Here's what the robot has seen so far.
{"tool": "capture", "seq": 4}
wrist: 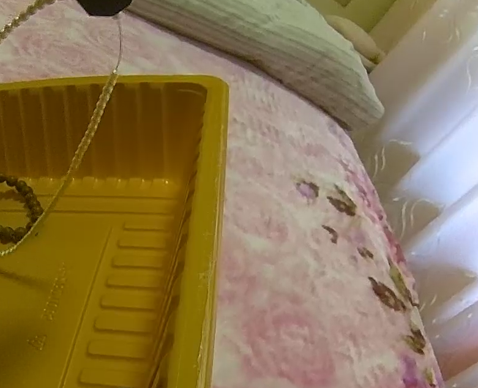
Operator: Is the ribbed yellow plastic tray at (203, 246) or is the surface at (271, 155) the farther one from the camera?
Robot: The surface at (271, 155).
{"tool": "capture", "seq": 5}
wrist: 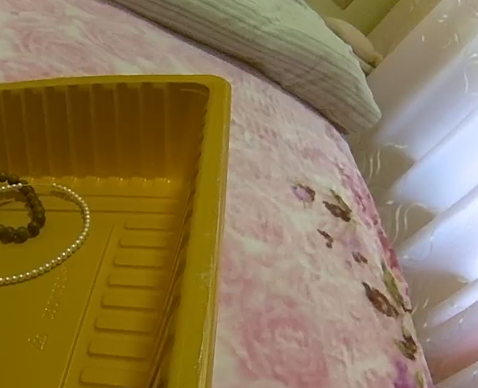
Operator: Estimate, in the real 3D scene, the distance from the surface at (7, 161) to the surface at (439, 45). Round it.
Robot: Approximately 1.68 m.
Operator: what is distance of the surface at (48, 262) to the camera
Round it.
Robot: Approximately 0.22 m.
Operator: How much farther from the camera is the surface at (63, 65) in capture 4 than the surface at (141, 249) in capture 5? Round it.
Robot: 0.26 m.
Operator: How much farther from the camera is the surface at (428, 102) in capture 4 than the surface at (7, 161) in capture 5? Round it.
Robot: 1.23 m.
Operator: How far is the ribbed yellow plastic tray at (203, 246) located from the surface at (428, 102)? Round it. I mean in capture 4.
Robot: Approximately 1.58 m.
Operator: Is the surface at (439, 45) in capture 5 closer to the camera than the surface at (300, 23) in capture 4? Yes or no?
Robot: No.
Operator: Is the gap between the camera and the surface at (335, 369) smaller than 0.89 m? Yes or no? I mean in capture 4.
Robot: Yes.
